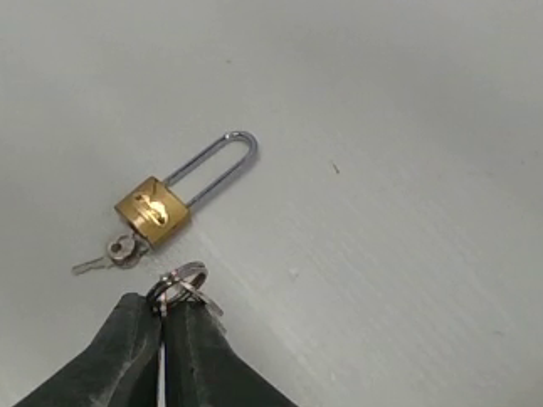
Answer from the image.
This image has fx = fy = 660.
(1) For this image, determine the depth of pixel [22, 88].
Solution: 14.7in
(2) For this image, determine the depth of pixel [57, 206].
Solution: 13.2in
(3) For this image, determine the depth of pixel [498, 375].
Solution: 11.6in
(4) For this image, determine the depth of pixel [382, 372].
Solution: 11.6in
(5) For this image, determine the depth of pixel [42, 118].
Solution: 14.2in
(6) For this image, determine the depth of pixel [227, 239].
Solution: 12.8in
